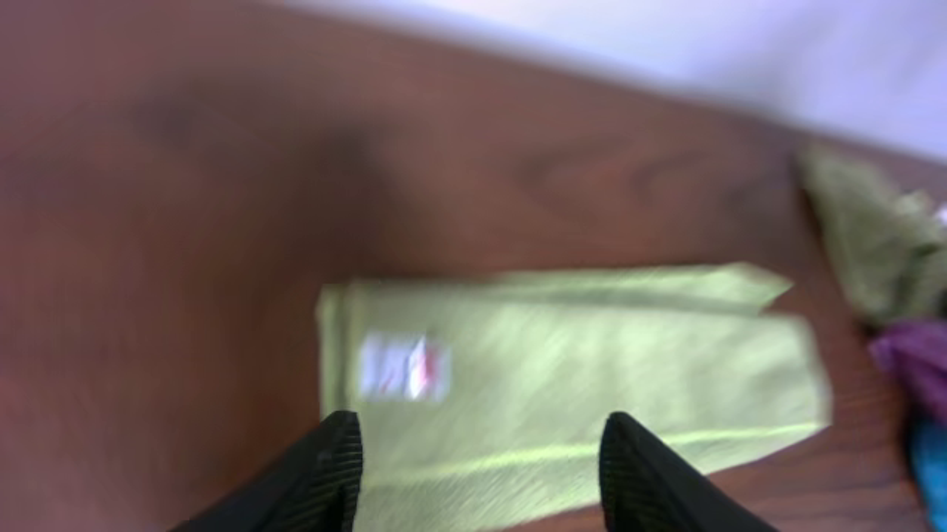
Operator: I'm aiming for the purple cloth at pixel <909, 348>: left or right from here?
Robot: right
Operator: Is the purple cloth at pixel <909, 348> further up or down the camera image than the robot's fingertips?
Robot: up
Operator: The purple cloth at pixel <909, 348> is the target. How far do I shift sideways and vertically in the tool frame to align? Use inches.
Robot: 13.4 to the right and 5.9 down
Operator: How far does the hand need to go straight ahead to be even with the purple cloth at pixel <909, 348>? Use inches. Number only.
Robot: 9.4
